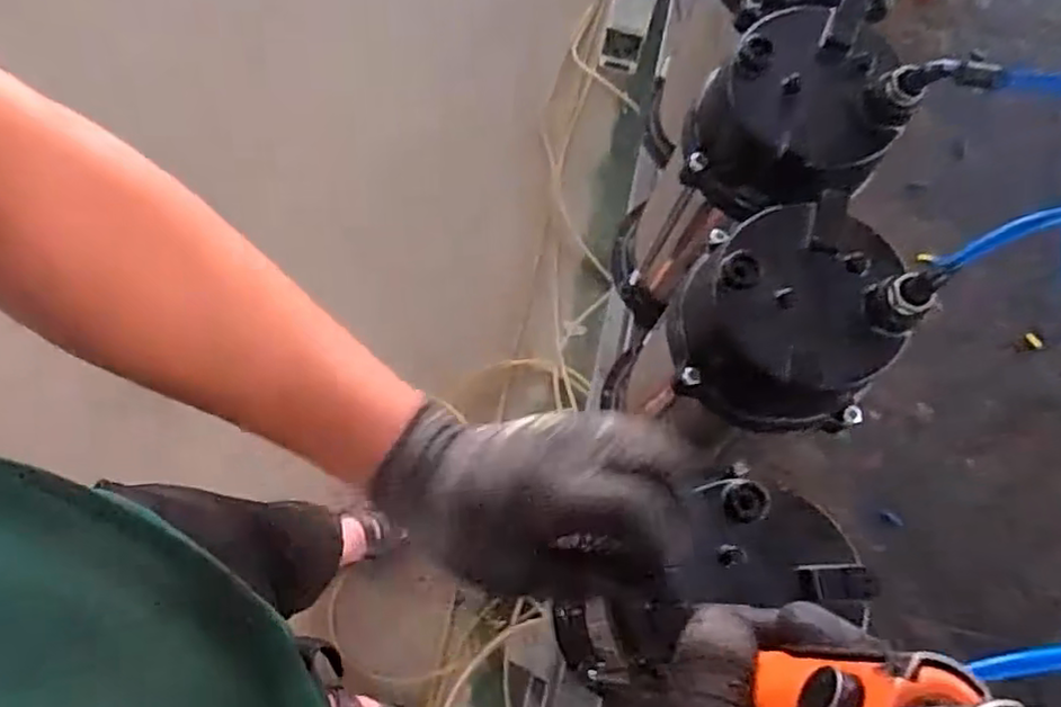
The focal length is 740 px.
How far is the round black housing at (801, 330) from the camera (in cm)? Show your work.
Opposite edges: (863, 221), (714, 415)
True size ~ 14.1 cm
Size in the image = sqrt((863 - 714)**2 + (415 - 221)**2) = 245 px
Depth = focal length * true size / size in the image = 740 * 14.1 / 245 = 42.6 cm
